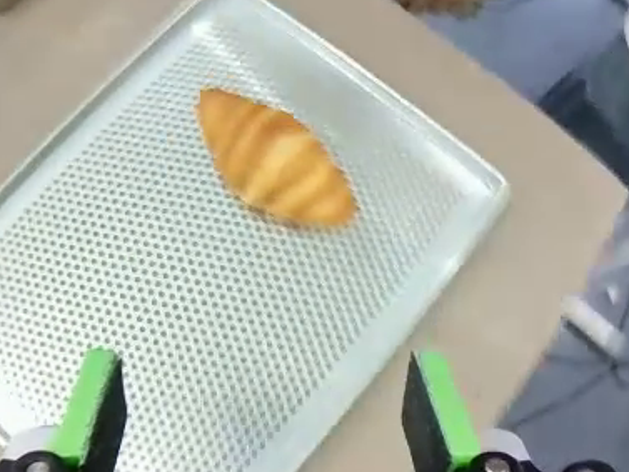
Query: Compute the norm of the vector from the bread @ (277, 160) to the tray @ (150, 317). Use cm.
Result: 14.7 cm.
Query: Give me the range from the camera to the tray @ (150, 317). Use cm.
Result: 43.0 cm.
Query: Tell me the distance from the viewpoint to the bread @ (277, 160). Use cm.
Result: 41.7 cm.
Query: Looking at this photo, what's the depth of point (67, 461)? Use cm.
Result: 10.0 cm.
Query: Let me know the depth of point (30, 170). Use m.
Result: 0.445 m.
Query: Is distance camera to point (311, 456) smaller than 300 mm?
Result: No.
